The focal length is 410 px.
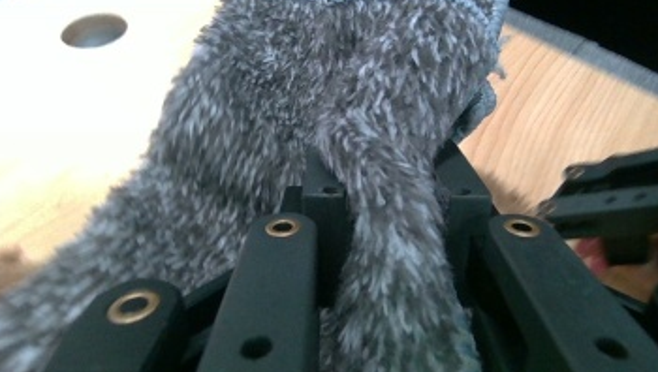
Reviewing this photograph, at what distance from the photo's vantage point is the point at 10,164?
0.258 m

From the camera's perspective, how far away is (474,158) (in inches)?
10.73

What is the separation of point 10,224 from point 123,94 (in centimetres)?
10.9

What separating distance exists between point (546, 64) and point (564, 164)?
109mm

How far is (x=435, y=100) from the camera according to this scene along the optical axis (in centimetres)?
9.2

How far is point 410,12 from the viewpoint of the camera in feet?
0.317

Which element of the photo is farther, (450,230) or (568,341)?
(450,230)

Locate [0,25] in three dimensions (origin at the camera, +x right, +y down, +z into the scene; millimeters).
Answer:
(-262, -129, 334)

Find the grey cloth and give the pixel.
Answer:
[350, 89]

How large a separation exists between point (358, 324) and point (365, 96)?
5.0 cm

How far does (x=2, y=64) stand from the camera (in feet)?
1.010

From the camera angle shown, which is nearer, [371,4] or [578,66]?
[371,4]

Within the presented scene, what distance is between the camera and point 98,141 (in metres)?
0.270

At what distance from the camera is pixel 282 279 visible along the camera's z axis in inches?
2.49

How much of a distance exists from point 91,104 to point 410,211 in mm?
285

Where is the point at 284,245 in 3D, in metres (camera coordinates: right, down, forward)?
(-0.008, 0.010, 0.072)

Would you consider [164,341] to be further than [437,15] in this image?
No

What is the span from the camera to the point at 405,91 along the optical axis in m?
0.092
